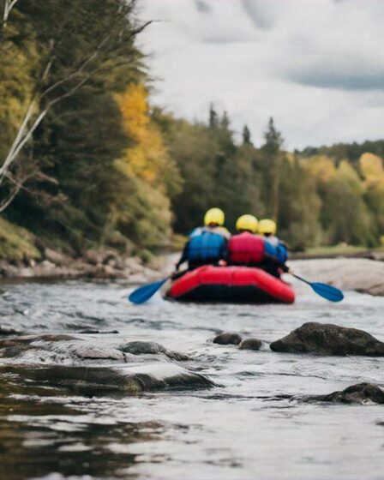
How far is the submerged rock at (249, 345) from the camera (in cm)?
952.3
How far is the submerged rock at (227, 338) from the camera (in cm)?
1003.1
